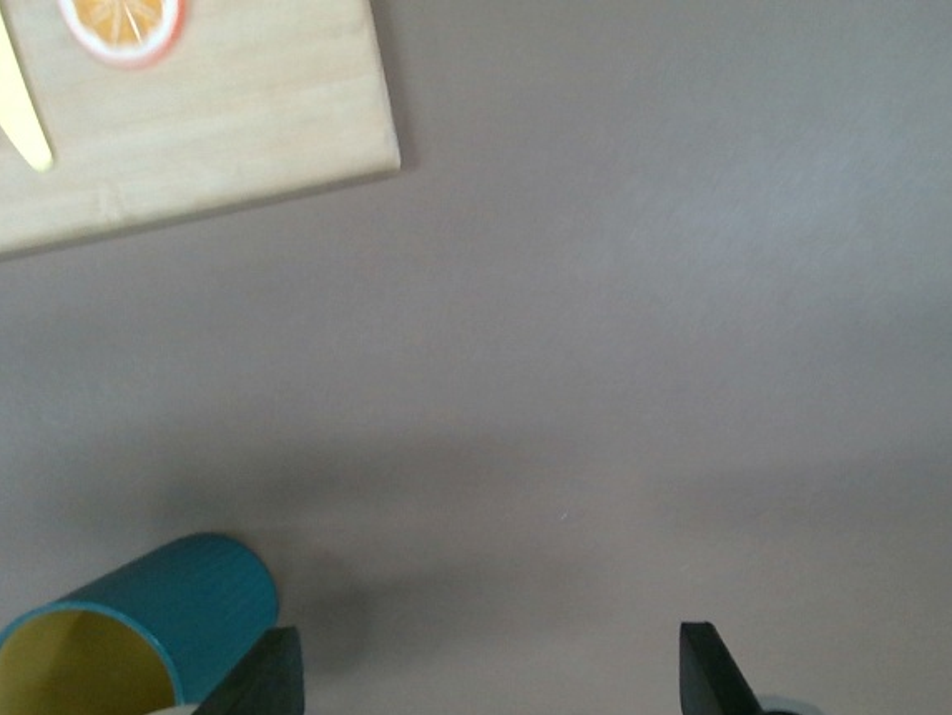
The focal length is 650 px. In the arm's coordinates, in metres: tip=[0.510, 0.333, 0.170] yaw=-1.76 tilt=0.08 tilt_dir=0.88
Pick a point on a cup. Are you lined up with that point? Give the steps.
Cup: pixel (170, 660)
Spot straight below the gripper: (531, 491)
Offset right in the picture ≈ -0.135 m
Offset up in the picture ≈ -0.046 m
Picture right, in the arm's axes = (cos(yaw), sin(yaw)) = (cos(-1.76), sin(-1.76)) = (-0.188, -0.982)
Picture up, in the arm's axes = (-sin(yaw), cos(yaw)) = (0.982, -0.188)
Move = offset right · picture right + offset up · picture up = -0.135 · (-0.188, -0.982) + (-0.046) · (0.982, -0.188) = (-0.020, 0.141) m
Goal = tip + move = (0.510, 0.333) + (-0.020, 0.141) = (0.490, 0.474) m
Distance to move = √((-0.020)² + 0.141²) = 0.142 m
Lined up (within 0.02 m)? 0.142 ≥ 0.02, so no
